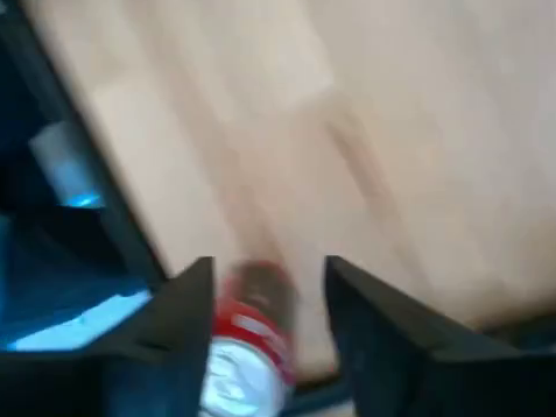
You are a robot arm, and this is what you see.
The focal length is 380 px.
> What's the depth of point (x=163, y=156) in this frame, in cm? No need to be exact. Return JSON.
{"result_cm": 31}
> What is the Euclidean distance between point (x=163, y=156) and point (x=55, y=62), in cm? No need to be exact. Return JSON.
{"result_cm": 12}
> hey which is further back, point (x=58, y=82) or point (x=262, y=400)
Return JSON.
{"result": "point (x=58, y=82)"}
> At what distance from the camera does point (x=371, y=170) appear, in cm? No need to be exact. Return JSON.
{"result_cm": 29}
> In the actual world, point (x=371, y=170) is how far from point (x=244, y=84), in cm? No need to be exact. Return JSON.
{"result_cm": 12}
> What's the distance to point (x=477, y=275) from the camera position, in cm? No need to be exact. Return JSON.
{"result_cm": 29}
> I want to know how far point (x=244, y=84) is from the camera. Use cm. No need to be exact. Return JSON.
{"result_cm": 29}
